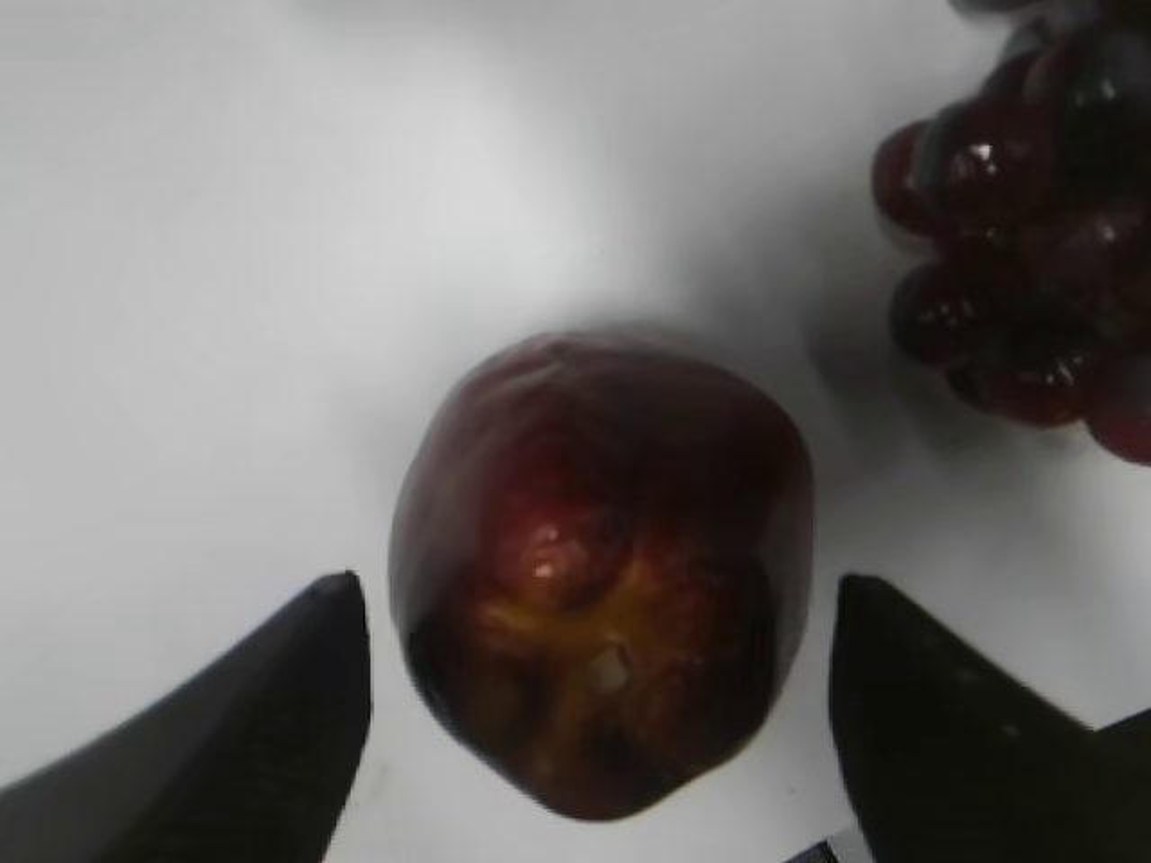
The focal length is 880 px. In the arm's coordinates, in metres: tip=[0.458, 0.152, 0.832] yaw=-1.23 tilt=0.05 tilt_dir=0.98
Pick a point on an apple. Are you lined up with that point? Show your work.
Apple: pixel (601, 569)
Going straight down, the gripper lands at: (592, 635)
Offset right in the image ≈ 0.001 m
Offset up in the image ≈ 0.012 m
Image right, in the arm's axes = (cos(yaw), sin(yaw)) = (cos(-1.23), sin(-1.23)) = (0.334, -0.942)
Image up, in the arm's axes = (-sin(yaw), cos(yaw)) = (0.942, 0.334)
Move = offset right × image right + offset up × image up = 0.001 × (0.334, -0.942) + 0.012 × (0.942, 0.334) = (0.012, 0.003) m
New position = tip + move = (0.458, 0.152) + (0.012, 0.003) = (0.470, 0.155) m
Distance to move = √(0.012² + 0.003²) = 0.012 m
Lined up (within 0.02 m)? 0.012 < 0.02, so yes
